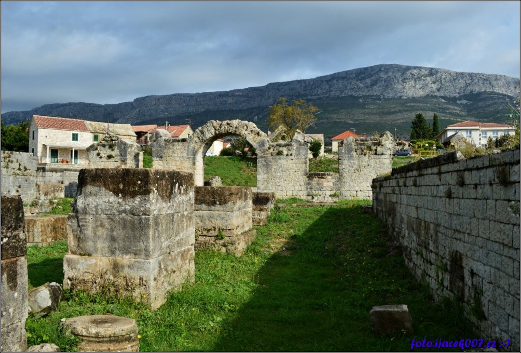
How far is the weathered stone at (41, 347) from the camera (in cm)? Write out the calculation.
Endpoints: (26, 350), (60, 350)
Actual span: about 31.2 cm
Span in the image = 60 - 26 = 34 px
Focal length: about 400 px
Depth = focal length * actual span / span in the image = 400 * 31.2 / 34 = 367.1 cm
